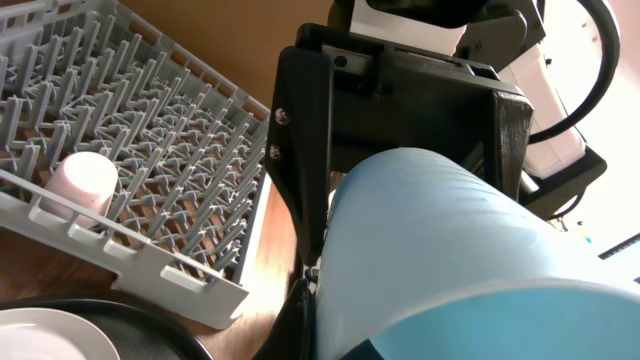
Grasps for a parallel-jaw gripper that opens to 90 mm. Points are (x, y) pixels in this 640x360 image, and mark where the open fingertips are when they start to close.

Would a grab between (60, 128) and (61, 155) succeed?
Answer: Yes

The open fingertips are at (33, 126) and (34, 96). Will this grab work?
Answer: No

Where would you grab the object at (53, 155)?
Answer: [[44, 127], [69, 155]]

